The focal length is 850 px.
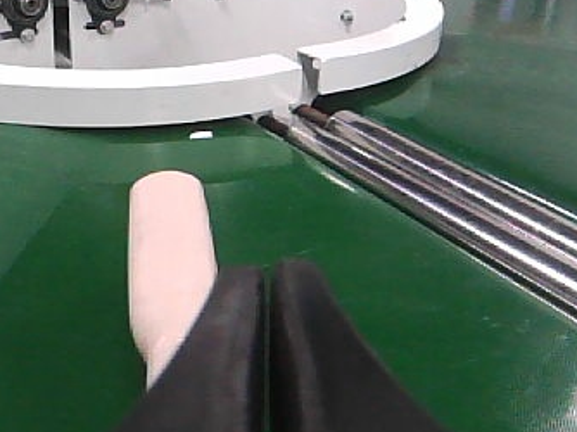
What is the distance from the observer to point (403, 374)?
0.41 m

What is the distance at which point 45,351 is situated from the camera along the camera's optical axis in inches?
15.84

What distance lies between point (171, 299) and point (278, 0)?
82.6 centimetres

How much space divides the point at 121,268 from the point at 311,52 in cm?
30.8

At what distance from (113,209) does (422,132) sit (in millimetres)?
273

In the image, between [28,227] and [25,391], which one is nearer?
[25,391]

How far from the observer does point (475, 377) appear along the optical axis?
0.41 meters

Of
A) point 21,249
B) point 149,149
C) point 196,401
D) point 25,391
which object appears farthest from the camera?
point 149,149

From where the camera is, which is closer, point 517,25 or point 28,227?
point 28,227

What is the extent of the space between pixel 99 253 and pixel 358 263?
146 millimetres

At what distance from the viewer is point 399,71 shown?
29.99 inches

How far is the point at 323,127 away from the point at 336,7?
431 mm

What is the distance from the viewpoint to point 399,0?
92.3 centimetres

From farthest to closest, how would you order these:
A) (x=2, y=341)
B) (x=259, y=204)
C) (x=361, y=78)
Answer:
(x=361, y=78)
(x=259, y=204)
(x=2, y=341)

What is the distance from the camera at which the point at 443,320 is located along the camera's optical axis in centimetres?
44.6

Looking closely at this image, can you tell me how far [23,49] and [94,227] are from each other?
632mm

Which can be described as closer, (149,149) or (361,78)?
(149,149)

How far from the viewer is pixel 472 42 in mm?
925

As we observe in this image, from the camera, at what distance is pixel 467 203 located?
56.7 cm

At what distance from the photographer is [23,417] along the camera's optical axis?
14.35 inches

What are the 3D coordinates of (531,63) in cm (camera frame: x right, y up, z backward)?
(24.7, 15.5, -86.3)

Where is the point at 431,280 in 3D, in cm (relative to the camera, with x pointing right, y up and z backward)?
(7.8, -3.5, -48.0)

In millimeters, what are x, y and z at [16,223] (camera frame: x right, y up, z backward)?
(-161, -5, -505)
